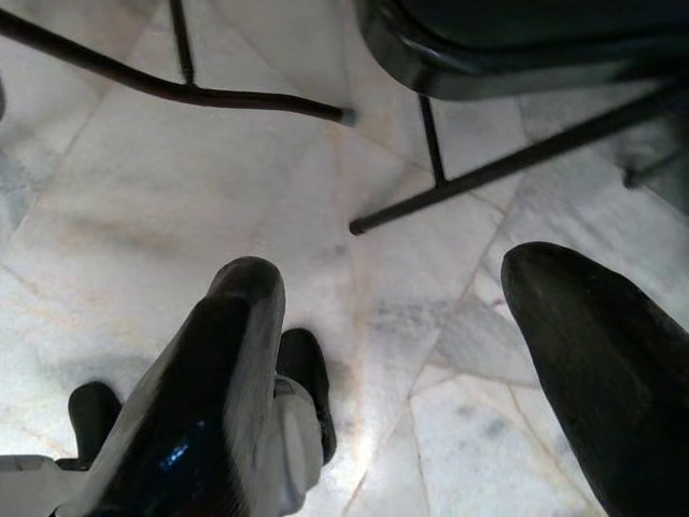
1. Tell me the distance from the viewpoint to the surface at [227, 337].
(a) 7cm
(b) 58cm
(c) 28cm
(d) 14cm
a
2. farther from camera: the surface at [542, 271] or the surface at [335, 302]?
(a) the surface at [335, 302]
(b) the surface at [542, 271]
a
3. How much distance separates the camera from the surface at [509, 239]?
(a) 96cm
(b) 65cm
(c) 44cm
b
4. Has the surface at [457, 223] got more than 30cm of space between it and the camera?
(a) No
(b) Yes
b
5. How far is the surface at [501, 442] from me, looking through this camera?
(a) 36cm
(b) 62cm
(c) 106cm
b
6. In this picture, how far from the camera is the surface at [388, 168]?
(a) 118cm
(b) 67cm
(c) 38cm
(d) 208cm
b
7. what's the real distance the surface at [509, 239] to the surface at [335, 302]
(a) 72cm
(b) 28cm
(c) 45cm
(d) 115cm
b
